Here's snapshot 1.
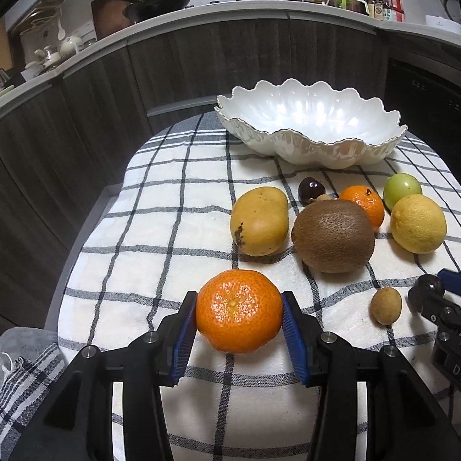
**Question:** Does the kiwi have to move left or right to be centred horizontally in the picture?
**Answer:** Left.

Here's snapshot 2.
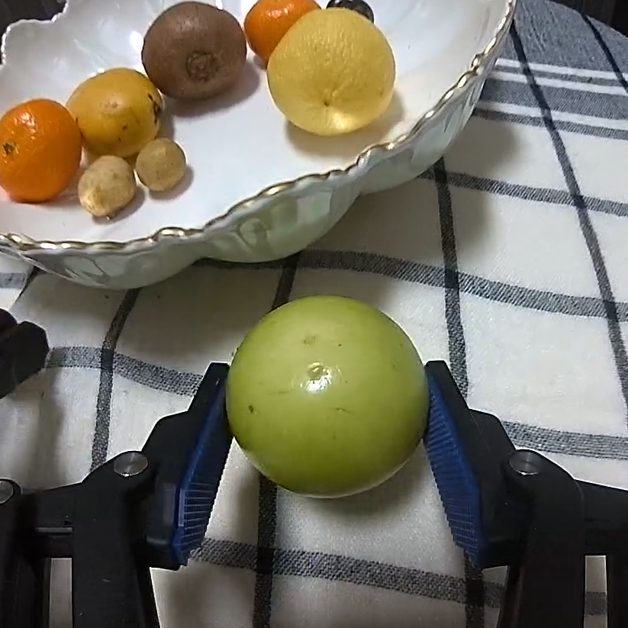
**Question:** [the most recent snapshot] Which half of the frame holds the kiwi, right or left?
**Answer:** Left.

